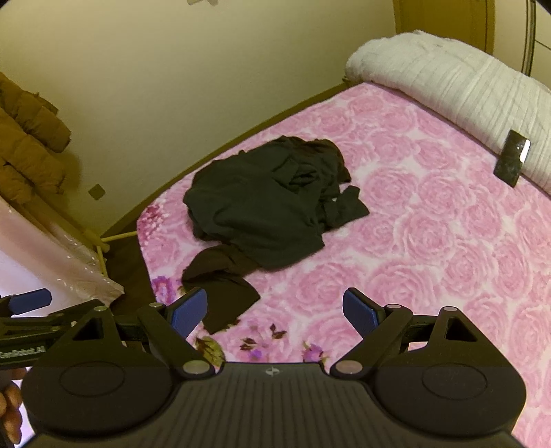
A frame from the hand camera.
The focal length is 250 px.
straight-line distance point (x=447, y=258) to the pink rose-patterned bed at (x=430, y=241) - 50 millimetres
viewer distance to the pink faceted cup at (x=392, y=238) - not in this picture
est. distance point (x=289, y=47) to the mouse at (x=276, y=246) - no mouse visible
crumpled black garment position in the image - (x=269, y=207)
